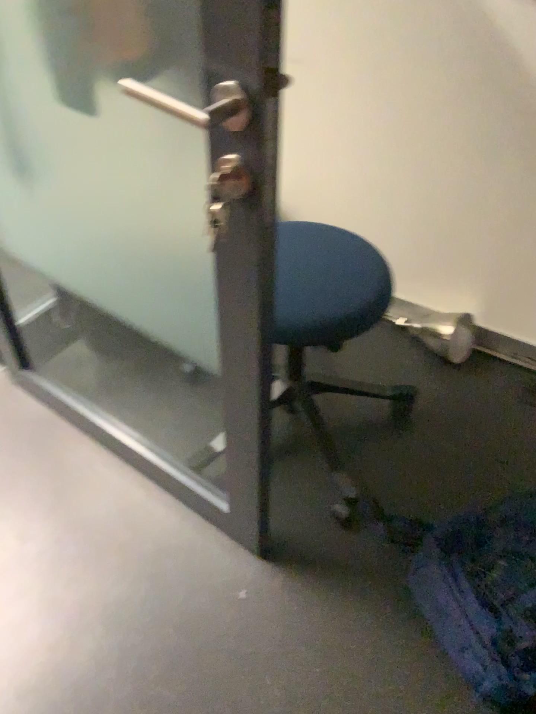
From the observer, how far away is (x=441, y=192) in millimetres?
1676

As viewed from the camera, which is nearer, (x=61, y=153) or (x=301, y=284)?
(x=61, y=153)

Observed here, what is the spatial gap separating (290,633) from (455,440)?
0.69 meters

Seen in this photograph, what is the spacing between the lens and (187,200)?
878 mm

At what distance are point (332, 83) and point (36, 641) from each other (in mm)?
1565

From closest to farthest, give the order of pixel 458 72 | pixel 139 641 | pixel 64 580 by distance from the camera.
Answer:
pixel 139 641, pixel 64 580, pixel 458 72

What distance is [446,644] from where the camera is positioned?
1.17 meters

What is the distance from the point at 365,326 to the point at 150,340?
0.83m

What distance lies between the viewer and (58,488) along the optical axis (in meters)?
1.50

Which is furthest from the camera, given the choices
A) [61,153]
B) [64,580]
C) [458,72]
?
[458,72]

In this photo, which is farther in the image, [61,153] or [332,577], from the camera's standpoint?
[332,577]

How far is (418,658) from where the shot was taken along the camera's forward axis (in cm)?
121

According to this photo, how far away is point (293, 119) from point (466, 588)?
4.44 feet

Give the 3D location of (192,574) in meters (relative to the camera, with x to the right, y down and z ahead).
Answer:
(-0.17, 0.50, 1.33)

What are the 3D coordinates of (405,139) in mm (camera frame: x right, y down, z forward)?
(380, -580, 1646)

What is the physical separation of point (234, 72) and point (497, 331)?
4.47 feet

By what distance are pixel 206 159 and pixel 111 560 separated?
3.20 feet

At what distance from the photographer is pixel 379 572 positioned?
1345mm

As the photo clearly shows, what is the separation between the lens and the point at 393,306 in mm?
1976

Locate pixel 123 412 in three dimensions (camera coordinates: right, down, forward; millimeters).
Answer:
(-403, 177, 1671)

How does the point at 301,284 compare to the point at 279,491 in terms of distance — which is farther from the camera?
the point at 279,491

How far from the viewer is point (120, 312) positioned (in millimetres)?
1233

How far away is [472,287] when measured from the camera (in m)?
1.80
